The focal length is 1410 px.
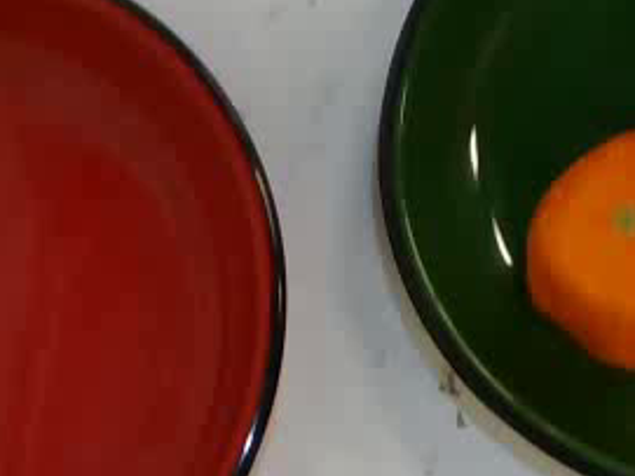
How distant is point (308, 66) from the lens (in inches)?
18.59

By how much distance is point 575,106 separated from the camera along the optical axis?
447 mm

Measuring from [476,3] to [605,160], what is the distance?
78mm

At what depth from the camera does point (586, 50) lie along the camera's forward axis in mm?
452

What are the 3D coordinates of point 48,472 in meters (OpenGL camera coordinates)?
(-0.085, -0.074, -0.445)

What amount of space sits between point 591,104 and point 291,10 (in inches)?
4.13

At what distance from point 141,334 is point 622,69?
0.173 metres

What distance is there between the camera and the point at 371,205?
17.88 inches

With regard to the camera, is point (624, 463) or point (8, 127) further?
point (8, 127)

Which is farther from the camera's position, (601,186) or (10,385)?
(10,385)

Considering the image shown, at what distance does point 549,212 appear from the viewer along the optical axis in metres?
0.401

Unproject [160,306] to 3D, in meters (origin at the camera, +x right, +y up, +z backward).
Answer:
(-0.050, -0.022, -0.454)

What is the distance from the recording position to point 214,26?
0.482 meters

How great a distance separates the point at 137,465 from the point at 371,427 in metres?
0.074

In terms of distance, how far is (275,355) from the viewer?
0.412m

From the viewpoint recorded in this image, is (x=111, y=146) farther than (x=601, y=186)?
Yes

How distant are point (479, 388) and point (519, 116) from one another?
0.314 ft

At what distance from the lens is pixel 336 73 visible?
0.469m

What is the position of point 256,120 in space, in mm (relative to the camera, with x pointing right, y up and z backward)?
(-20, 38, -470)

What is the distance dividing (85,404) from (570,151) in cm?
17.2

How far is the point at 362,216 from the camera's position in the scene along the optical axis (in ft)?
1.488
